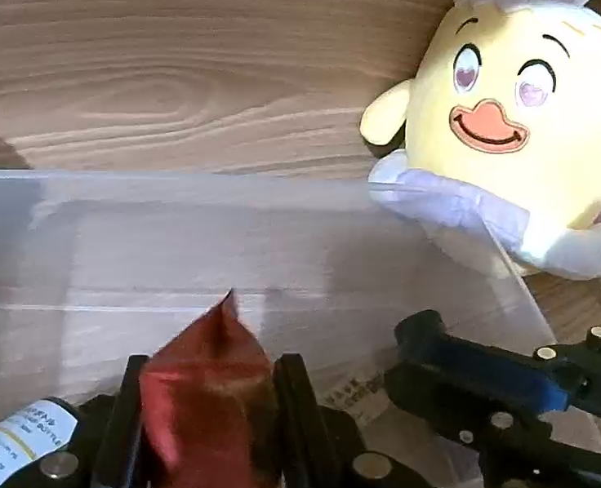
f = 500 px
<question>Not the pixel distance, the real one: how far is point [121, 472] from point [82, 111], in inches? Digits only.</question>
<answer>9.3</answer>
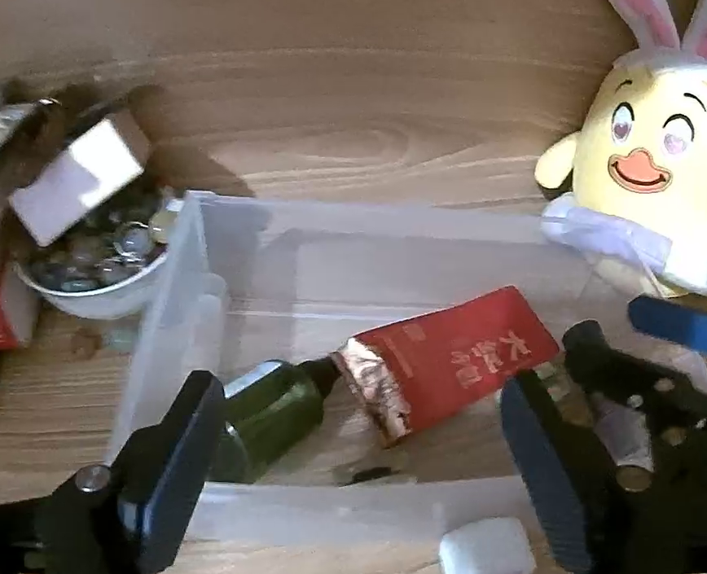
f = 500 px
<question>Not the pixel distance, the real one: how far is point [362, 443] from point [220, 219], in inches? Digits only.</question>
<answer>5.5</answer>
